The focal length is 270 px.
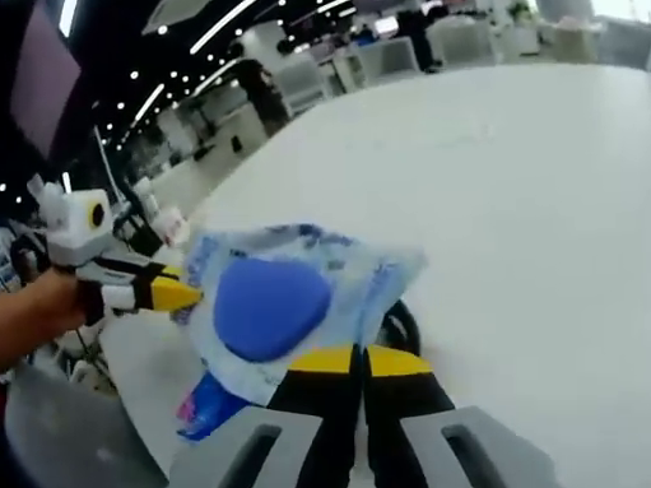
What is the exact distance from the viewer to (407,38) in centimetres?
151.5

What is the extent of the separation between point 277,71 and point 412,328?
2.954 m

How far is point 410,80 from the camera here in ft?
2.676

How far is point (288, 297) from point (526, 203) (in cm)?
25.1

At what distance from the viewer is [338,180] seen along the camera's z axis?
1.434 ft

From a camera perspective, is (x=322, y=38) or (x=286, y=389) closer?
(x=286, y=389)

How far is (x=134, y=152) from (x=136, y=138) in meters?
0.287

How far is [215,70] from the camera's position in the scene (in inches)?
165.18

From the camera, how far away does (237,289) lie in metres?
0.197

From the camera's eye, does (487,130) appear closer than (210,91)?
Yes

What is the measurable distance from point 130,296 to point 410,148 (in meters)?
0.439

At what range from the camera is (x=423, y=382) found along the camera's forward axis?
7.6cm

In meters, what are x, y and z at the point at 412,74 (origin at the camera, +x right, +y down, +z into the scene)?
(0.658, -1.351, 1.765)

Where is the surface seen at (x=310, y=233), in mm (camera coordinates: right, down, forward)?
(-12, -8, 203)

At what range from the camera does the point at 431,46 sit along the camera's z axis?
1.571 metres

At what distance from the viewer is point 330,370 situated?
0.089 m

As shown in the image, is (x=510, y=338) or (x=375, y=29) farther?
(x=375, y=29)
